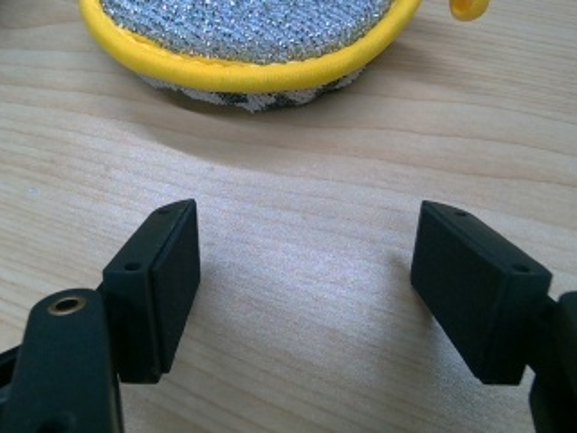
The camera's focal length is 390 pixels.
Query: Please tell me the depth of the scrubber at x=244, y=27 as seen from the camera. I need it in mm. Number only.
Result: 112
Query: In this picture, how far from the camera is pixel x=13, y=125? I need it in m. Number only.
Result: 0.129
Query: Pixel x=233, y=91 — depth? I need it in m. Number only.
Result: 0.112
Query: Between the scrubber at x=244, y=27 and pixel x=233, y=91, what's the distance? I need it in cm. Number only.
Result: 1.8
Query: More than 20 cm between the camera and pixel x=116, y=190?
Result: No.
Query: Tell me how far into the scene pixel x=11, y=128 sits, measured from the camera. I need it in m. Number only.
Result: 0.128
